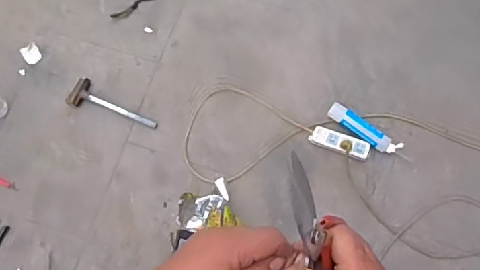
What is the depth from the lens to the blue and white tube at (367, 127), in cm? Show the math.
Edge pixels: (329, 108), (396, 150)
Real span across the view ≈ 23.8 cm
Apparent span = sqrt((396 - 329)^2 + (150 - 108)^2) = 79 px
Focal length ≈ 480 px
Depth = focal length * real span / apparent span = 480 * 23.8 / 79 = 144.6 cm
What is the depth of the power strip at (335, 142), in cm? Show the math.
Edge pixels: (311, 133), (369, 153)
Real span across the view ≈ 18.4 cm
Apparent span = sqrt((369 - 311)^2 + (153 - 133)^2) = 61 px
Depth = focal length * real span / apparent span = 480 * 18.4 / 61 = 144.8 cm
